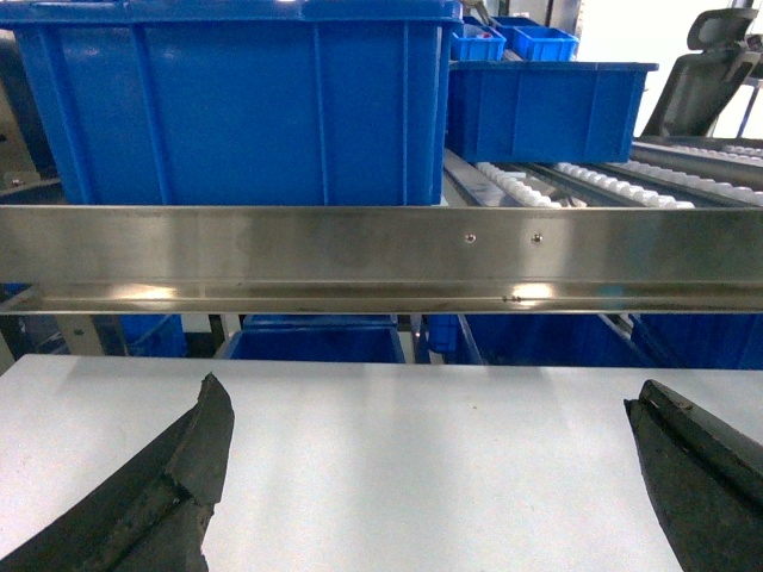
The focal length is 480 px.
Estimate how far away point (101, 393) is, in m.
0.473
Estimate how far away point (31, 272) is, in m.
0.424
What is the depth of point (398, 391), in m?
0.483
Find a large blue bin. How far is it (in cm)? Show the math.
Position in the image: (199, 101)
Opposite edges: (37, 102), (445, 102)
Size in the image = 445 − 37 = 408 px
Physical size ≈ 32.6 cm
Distance = focal length × physical size ÷ size in the image = 480 × 32.6 ÷ 408 = 38.4 cm
